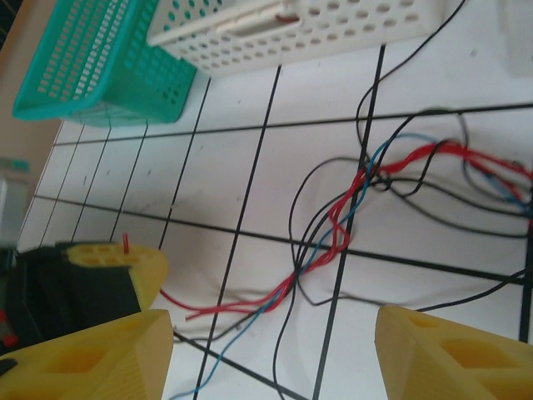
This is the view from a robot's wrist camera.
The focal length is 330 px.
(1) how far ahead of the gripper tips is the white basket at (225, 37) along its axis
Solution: 24.8 cm
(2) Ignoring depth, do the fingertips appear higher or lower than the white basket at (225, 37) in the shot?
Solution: Lower
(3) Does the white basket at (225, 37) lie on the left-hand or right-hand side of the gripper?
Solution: Left
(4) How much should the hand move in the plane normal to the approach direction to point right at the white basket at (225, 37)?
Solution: Left 3.8 cm; up 7.5 cm
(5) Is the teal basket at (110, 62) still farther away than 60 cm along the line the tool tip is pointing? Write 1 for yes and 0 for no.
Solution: 0
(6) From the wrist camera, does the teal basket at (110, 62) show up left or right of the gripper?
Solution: Left
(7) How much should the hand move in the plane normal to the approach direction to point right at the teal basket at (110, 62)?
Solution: Left 14.1 cm; up 5.6 cm
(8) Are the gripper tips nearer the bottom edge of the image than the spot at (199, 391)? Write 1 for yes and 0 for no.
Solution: 0
